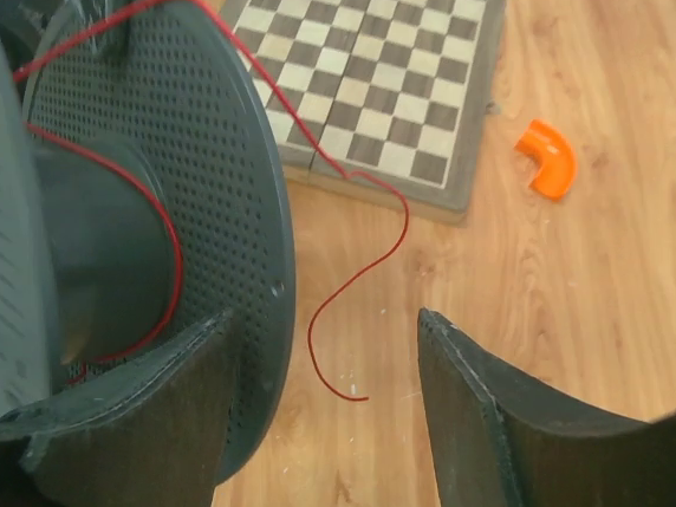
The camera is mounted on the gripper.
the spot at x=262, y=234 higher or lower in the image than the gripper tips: higher
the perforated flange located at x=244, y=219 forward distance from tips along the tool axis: 2.1 cm
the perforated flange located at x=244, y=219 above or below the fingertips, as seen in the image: above
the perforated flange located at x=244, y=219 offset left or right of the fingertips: 2.4 cm to the left
